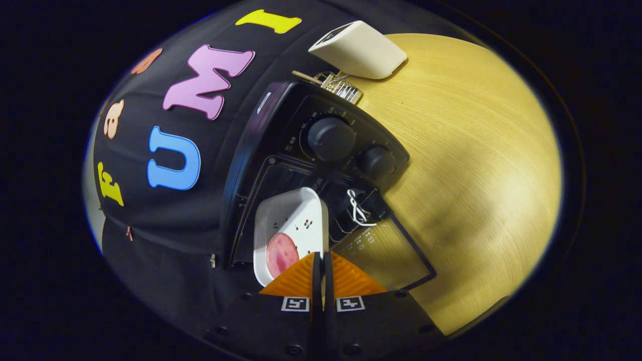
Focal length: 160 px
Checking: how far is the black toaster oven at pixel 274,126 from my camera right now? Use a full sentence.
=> From where the picture was taken, the black toaster oven at pixel 274,126 is about 10.7 cm away.
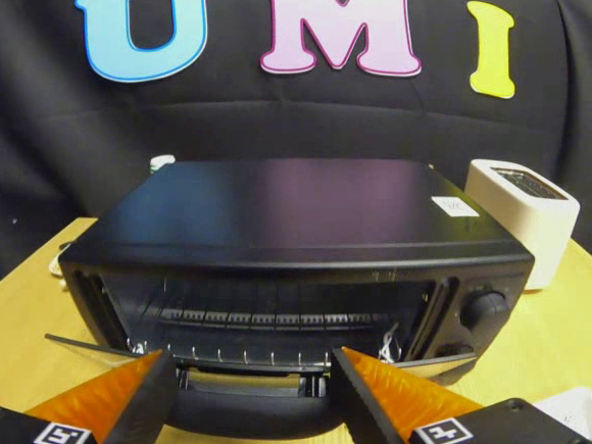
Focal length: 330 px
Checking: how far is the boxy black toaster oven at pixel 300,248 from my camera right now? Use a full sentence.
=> From where the picture was taken, the boxy black toaster oven at pixel 300,248 is about 19.8 cm away.
